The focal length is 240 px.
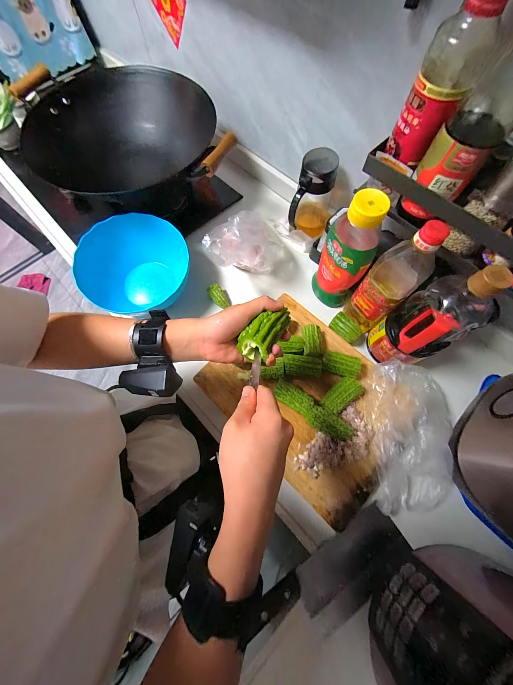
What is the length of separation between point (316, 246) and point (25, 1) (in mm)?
1166

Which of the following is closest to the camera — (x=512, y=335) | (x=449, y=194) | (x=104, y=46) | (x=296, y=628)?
(x=449, y=194)

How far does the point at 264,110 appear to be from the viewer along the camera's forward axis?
1.822 ft

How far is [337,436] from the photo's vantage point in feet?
1.36

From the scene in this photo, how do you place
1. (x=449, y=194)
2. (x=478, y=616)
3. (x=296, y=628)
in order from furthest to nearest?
(x=296, y=628) → (x=449, y=194) → (x=478, y=616)

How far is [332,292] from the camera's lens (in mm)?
504

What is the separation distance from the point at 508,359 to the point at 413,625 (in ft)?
1.52

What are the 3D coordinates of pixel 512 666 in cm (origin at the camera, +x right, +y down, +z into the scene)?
(21.9, 27.8, 20.6)

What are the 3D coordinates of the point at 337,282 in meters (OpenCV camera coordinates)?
(0.161, -0.119, 0.476)

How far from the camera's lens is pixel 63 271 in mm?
1703

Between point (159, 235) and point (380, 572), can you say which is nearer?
point (380, 572)

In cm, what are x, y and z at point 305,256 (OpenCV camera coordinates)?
(12.1, -21.2, 59.5)

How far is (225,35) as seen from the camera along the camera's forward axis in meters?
0.51

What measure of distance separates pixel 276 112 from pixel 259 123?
73 millimetres

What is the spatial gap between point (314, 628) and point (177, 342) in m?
0.48

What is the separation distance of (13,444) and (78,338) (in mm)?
160

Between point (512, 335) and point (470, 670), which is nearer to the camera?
point (470, 670)

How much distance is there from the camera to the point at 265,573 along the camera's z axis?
1.265 feet

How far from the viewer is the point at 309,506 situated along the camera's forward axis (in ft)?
1.32

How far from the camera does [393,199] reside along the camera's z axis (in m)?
0.38

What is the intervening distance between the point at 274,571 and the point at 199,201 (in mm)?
930

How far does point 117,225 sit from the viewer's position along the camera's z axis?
1.656ft

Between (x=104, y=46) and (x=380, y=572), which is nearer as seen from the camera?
(x=380, y=572)
